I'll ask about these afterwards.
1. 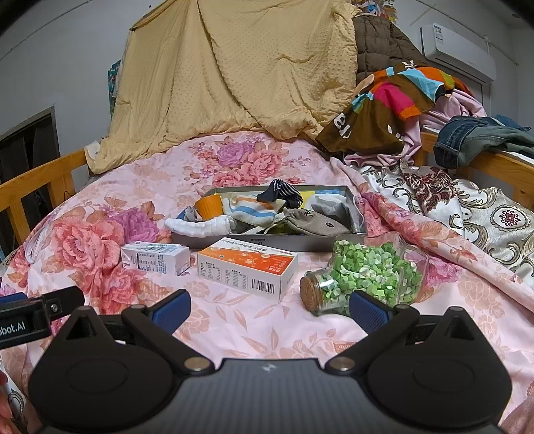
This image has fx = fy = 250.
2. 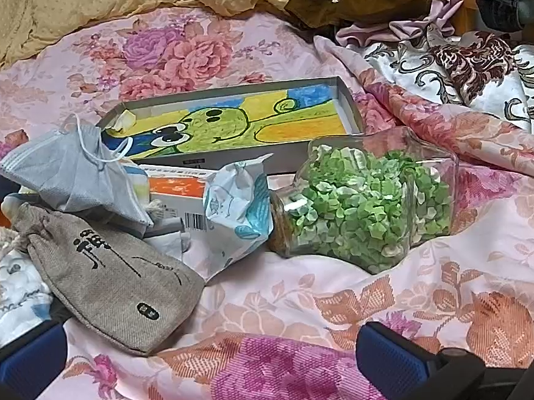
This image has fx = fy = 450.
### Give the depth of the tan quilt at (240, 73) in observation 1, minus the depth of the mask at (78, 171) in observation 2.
66.1 cm

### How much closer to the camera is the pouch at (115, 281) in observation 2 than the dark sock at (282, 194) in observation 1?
20.0 cm

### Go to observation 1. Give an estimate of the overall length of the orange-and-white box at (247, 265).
13.7 cm

